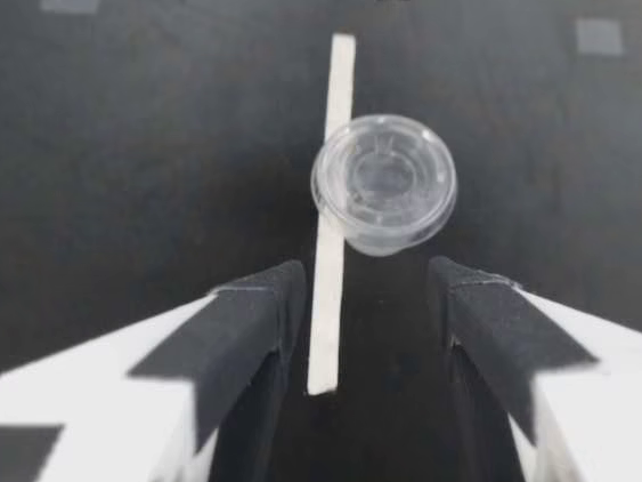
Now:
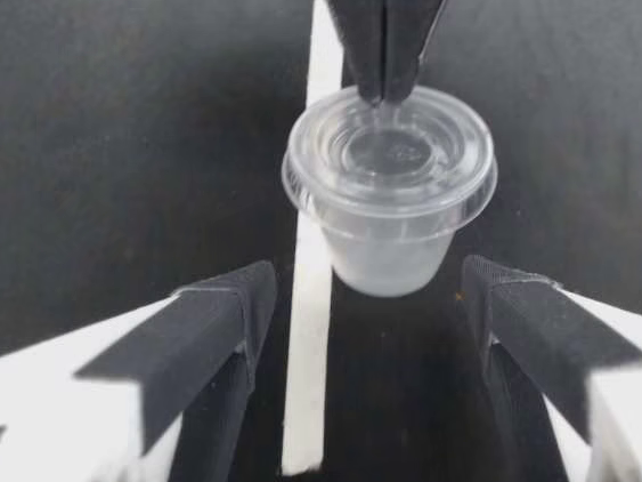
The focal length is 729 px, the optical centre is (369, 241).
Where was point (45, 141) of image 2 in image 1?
[136, 163]
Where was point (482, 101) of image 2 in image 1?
[452, 142]
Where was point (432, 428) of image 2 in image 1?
[416, 365]
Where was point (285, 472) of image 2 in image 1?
[310, 392]
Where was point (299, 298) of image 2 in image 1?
[320, 274]
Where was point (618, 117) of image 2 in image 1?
[550, 155]
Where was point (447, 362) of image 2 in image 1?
[427, 320]
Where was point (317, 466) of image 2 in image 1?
[333, 389]
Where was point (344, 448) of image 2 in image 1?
[352, 377]
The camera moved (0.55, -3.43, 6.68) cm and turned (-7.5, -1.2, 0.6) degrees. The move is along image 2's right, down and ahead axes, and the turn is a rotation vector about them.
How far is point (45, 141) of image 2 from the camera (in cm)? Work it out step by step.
In image 1: (136, 163)
Lens distortion: small
Corrected for the turn = (136, 163) rotated by (7.5, 1.2, -0.6) degrees = (146, 68)
Disparity in x = 146 - 45 = 101 px
Pixels from centre = 146 - 369 = -223 px
Depth = (focal length · move right - pixels from centre · move ahead) / disparity = (729 · 0.55 - (-223) · 6.68) / 101 = (400.95 - (-1489.64)) / 101 = 1890.59 / 101 = 18.7 cm
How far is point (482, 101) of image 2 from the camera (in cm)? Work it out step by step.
In image 1: (452, 142)
Lens distortion: small
Corrected for the turn = (452, 142) rotated by (7.5, 1.2, -0.6) degrees = (468, 41)
Disparity in y = 41 - 101 = -60 px
Pixels from centre = 41 - 241 = -200 px
Depth = (focal length · move down - pixels from centre · move ahead) / disparity = (729 · (-3.43) - (-200) · 6.68) / (-60) = (-2500.47 - (-1336)) / (-60) = -1164.47 / (-60) = 19.4 cm
